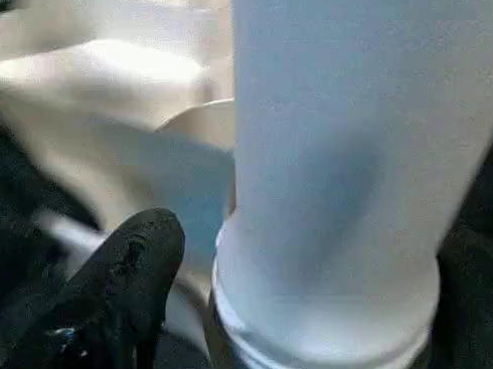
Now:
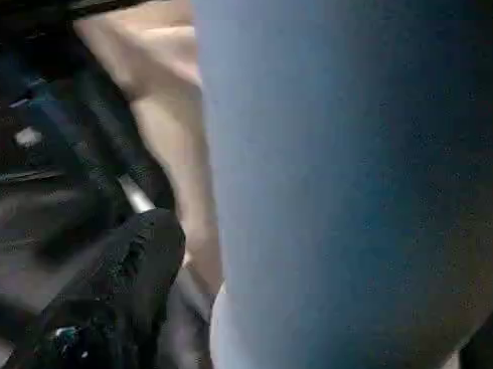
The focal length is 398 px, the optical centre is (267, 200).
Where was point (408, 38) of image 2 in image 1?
moved
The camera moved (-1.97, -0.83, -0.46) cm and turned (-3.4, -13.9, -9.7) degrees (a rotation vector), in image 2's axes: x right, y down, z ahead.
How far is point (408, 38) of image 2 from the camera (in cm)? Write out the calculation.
Match in image 1: it moved, so can't triangulate
Estimated depth ≈ 3.4 cm
